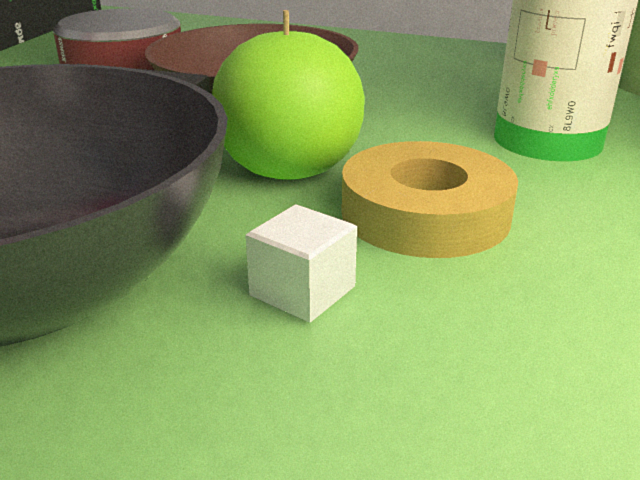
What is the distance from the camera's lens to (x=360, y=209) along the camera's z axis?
0.851ft

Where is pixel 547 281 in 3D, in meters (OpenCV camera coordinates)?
(0.082, 0.015, 0.239)

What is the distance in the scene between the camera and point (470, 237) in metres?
0.25

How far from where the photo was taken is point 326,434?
17.6 centimetres

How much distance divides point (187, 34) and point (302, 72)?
0.621 ft

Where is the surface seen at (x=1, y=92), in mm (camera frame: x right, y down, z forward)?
(-133, -62, 276)

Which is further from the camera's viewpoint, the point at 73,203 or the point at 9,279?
the point at 73,203

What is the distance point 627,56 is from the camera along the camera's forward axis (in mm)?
425

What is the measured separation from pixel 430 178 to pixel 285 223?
0.313 ft

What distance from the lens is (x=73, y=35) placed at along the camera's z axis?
42.6 cm

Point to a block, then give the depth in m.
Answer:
(301, 261), 0.206 m

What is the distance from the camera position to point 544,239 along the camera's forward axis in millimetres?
265

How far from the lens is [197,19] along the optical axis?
618mm

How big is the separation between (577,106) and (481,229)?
110mm

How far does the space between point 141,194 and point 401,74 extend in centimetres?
32.7

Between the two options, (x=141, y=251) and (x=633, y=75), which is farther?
(x=633, y=75)

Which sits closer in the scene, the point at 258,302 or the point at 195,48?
the point at 258,302

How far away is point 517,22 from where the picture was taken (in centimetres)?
31.9
